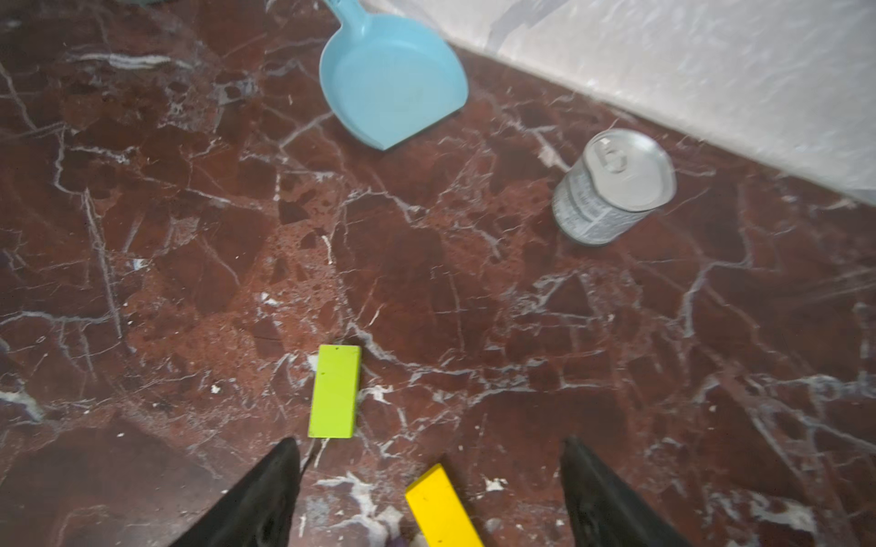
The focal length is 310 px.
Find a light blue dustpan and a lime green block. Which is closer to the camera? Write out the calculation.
Light blue dustpan: at (393, 82), depth ≈ 34.0 cm
Lime green block: at (336, 386), depth ≈ 22.5 cm
Comparison: 22.5 < 34.0
Closer to the camera: lime green block
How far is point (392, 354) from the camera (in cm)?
25.1
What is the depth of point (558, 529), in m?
0.22
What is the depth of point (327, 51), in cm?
31.7
